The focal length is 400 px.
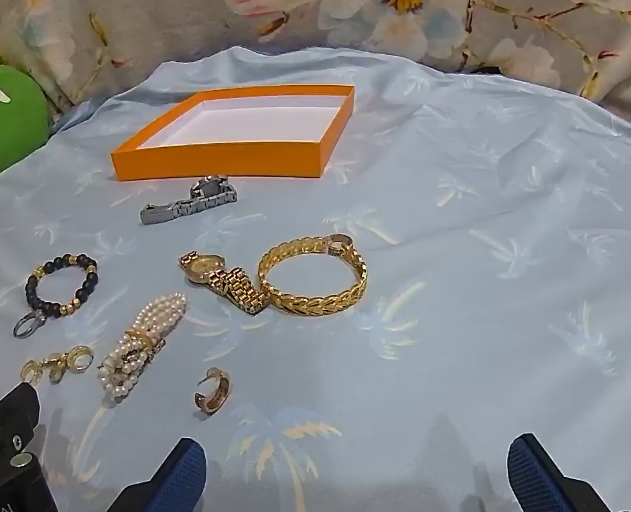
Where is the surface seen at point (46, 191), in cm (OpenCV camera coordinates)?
(-30.0, -8.8, 37.2)

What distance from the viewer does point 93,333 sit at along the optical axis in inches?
7.44

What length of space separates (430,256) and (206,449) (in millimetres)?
160

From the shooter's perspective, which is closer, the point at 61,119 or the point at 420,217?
the point at 420,217

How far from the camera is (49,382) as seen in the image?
0.532ft

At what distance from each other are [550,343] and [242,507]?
15.7cm

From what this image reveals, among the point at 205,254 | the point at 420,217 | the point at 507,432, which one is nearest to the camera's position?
the point at 507,432

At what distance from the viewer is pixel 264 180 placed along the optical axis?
0.327 meters

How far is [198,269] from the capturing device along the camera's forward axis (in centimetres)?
21.8

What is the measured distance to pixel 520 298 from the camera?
0.641ft

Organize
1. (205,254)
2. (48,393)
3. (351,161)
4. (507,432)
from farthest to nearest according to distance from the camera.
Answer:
(351,161) → (205,254) → (48,393) → (507,432)

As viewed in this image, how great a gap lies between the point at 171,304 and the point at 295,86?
0.367m

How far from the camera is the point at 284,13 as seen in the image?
0.528 m

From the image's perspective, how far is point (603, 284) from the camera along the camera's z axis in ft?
0.679

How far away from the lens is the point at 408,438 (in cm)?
13.3

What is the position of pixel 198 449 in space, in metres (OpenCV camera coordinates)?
(-0.036, 0.055, 0.104)

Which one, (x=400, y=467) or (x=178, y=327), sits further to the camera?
(x=178, y=327)

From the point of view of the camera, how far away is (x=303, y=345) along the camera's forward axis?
0.175 metres

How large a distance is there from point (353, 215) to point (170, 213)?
13.1 centimetres

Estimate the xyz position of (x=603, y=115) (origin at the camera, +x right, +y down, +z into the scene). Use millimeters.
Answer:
(447, -257, 498)

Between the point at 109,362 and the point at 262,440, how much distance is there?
0.080 m

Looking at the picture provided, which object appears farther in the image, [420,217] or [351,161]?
[351,161]

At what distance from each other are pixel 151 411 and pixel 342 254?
135 mm
